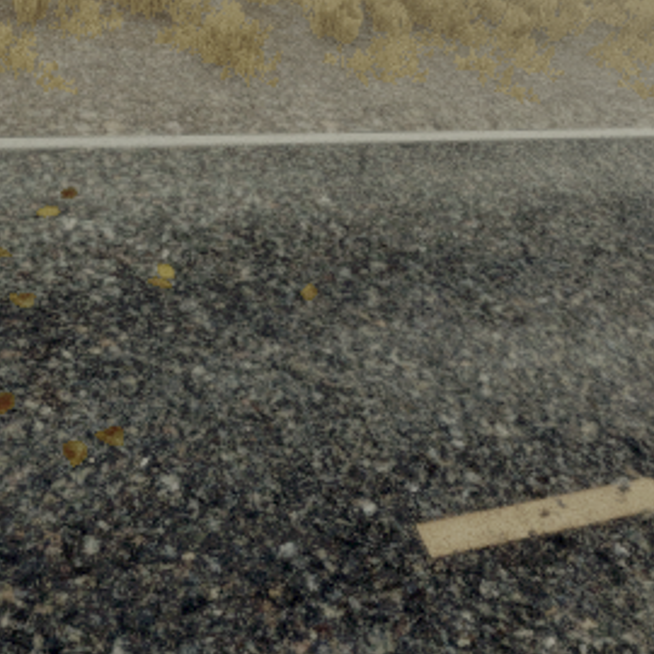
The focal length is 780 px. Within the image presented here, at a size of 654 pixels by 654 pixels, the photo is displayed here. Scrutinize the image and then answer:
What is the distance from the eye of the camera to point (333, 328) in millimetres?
4776

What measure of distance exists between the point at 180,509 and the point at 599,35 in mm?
9208

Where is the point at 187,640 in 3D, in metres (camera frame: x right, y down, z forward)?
(-0.59, 1.28, 3.20)

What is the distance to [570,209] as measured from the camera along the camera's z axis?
6.61 m

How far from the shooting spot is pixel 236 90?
23.2ft

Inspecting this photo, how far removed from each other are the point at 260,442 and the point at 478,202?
3196 millimetres

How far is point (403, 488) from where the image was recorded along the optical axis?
407 centimetres

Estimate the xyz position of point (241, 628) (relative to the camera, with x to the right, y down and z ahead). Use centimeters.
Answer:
(-38, 126, 330)

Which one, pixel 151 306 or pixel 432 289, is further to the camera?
pixel 432 289

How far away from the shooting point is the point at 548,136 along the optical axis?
761 centimetres

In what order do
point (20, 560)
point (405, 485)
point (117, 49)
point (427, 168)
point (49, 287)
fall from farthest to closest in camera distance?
1. point (117, 49)
2. point (427, 168)
3. point (49, 287)
4. point (405, 485)
5. point (20, 560)

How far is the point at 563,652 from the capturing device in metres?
3.71

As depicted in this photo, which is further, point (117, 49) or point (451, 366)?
point (117, 49)

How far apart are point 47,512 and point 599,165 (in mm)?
5865

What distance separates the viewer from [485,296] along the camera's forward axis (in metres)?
5.42

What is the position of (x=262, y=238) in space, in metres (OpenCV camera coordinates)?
(-0.46, -0.61, 5.26)

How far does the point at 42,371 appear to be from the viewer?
3.91 meters

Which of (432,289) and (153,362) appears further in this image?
(432,289)

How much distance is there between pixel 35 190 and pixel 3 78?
187 centimetres

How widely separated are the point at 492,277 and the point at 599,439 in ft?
4.52

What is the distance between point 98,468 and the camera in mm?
3614

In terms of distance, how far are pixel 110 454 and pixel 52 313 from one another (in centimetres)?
101

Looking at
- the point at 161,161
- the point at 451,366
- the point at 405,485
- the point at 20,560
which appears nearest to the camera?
the point at 20,560
